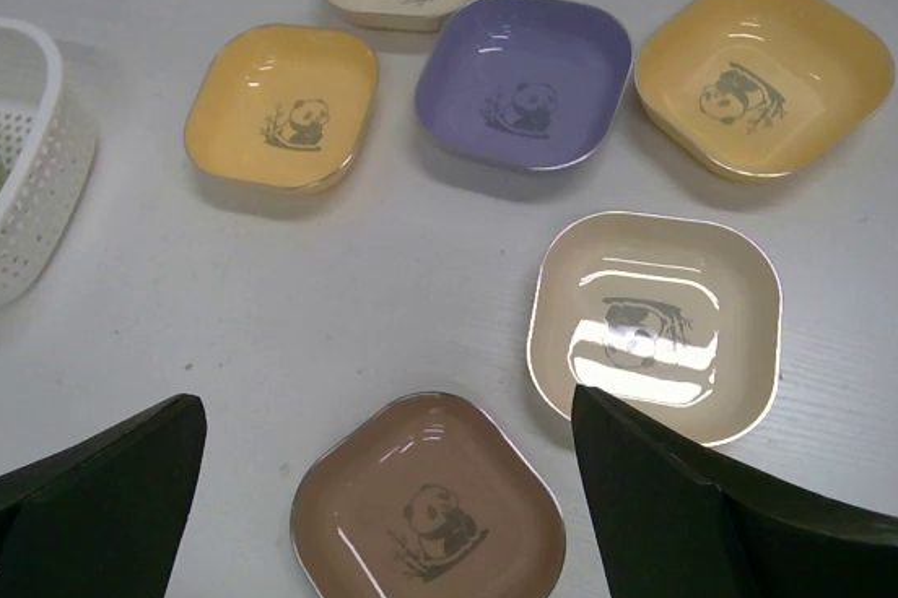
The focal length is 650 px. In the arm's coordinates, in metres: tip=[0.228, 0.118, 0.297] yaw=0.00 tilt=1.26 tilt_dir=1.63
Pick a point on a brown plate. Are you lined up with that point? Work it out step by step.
Brown plate: at (427, 533)
Where the gripper would land if lowered straight down: (478, 512)
Offset right in the image ~ -0.033 m
Offset up in the image ~ -0.011 m
Image right, in the arm's axes = (cos(yaw), sin(yaw)) = (cos(0.00), sin(0.00)) = (1.000, 0.000)
Image up, in the arm's axes = (-sin(yaw), cos(yaw)) = (0.000, 1.000)
Move = offset right * image right + offset up * image up = -0.033 * (1.000, 0.000) + (-0.011) * (0.000, 1.000) = (-0.033, -0.011) m
Target = tip + move = (0.228, 0.118) + (-0.033, -0.011) = (0.195, 0.107) m
Distance to move = sqrt((-0.033)**2 + (-0.011)**2) = 0.035 m
Lined up (within 0.02 m)? 0.035 >= 0.02, so no
